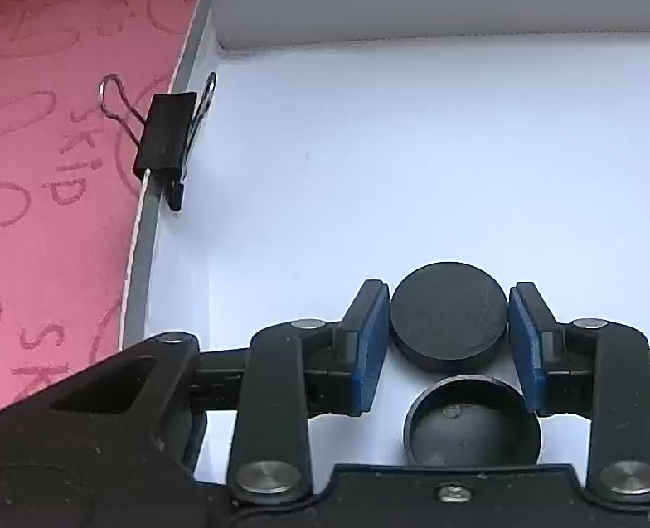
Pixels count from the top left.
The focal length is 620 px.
<question>Estimate the distance between the camera and pixel (250,419). Measure in centimeters. Return JSON.</question>
<answer>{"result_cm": 7.9}</answer>
<question>Please report the distance between the lens and pixel (485,484). Measure in centimeters. Return JSON.</question>
<answer>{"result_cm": 6.4}</answer>
<question>Which is nearer to the camera, would you say: pixel (2,462) or pixel (514,193)? Return JSON.</question>
<answer>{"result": "pixel (2,462)"}</answer>
<question>what is distance of pixel (132,121) to the camera
Measure in centimeters. Return JSON.</question>
<answer>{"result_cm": 24.1}</answer>
<question>How far from pixel (53,166) is pixel (213,138) (centimeters)? Return JSON.</question>
<answer>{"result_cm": 6.9}</answer>
<question>How far from the camera would you say pixel (213,138) is (centimeters)? Return JSON.</question>
<answer>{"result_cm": 22.5}</answer>
<question>What's the 3D distance pixel (514,193) to pixel (250,419) (centimeters)? Return JSON.</question>
<answer>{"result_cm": 15.2}</answer>
